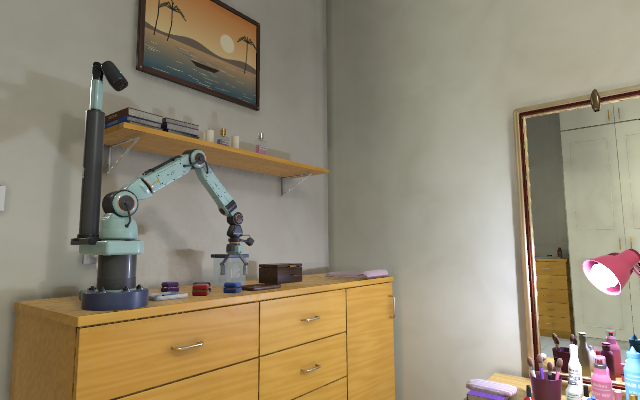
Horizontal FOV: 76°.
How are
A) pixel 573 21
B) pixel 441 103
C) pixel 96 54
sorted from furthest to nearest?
1. pixel 441 103
2. pixel 573 21
3. pixel 96 54

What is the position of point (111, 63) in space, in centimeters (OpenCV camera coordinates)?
(-63.4, -41.5, 125.1)

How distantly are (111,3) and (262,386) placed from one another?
1.56m

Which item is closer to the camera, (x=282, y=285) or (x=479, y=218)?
(x=282, y=285)

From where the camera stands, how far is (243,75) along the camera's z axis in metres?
2.11

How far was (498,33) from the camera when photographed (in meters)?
2.04

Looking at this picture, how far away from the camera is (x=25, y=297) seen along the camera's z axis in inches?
51.71

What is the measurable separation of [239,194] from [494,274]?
1.29 meters

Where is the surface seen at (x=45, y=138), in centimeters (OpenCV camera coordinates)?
(-92.8, -20.8, 139.2)

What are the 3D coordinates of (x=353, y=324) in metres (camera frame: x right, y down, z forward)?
(0.156, 0.579, 1.913)

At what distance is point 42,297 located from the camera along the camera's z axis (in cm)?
135.0

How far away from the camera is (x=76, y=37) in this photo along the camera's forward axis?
4.904 feet

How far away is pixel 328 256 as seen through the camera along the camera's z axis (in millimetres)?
2576

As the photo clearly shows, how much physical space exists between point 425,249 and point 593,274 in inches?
32.75

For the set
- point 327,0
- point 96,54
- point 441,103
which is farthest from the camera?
point 327,0

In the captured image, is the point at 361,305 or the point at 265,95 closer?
the point at 361,305

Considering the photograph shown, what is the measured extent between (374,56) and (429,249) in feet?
3.93

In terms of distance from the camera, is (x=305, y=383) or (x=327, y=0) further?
(x=327, y=0)

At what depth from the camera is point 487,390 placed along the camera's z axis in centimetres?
157.8

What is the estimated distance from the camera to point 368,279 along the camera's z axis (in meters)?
2.04

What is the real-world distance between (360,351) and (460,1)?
1.86m

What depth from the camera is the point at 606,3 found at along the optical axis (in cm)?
177.0

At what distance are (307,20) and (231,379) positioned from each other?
2130mm
